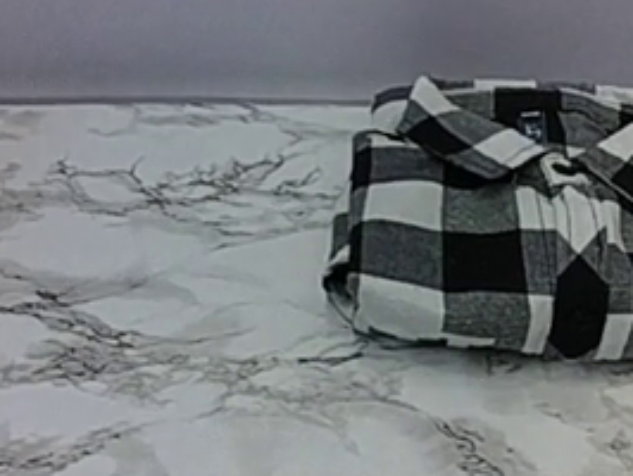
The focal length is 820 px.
Going by depth from the camera, is pixel column 489, row 41 the nearer one relative to pixel column 179, row 472?
nope
I need to know which is nearer the camera, pixel column 517, row 227 or pixel column 215, row 8.
pixel column 517, row 227
Give me the range from the camera to pixel column 167, row 467.
343mm
Given pixel column 417, row 272 and pixel column 132, row 198, return the one closer to the camera.
pixel column 417, row 272
Judging from the image, how far is pixel column 215, row 8 from pixel column 517, row 227?
281mm
what is distance between pixel column 132, row 198 and pixel column 417, row 272
203mm
